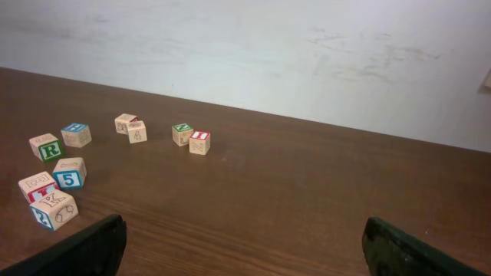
Tell me whether the jaws would still fall short of the green-lettered cube at 44,144 once pushed 500 mm along their axis.
Answer:
No
Left/right offset of the green-lettered cube at 44,144 with respect to the end effector? Report lengths in mm. Just the number. Count left as positive.
Answer:
308
